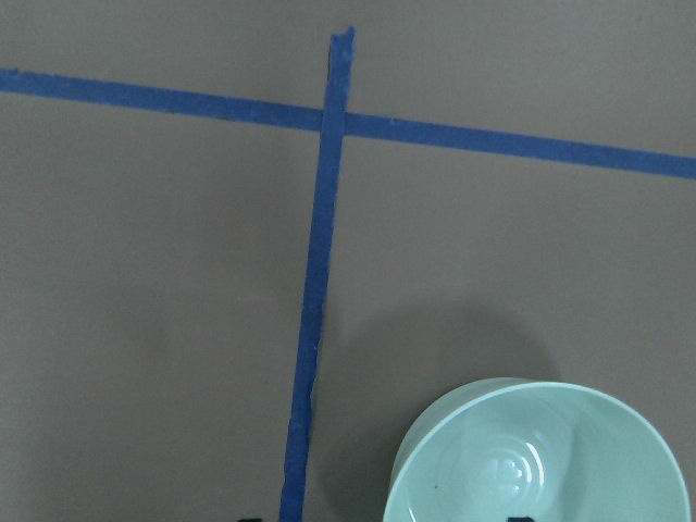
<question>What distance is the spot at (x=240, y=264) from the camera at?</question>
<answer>21.9 cm</answer>
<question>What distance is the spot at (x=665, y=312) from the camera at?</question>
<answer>23.3 cm</answer>
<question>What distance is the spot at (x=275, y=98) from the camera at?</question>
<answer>21.7 cm</answer>
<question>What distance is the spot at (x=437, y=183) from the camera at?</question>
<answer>22.3 cm</answer>
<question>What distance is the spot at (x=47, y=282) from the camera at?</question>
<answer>21.5 cm</answer>
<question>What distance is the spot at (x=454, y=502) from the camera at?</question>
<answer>22.3 cm</answer>
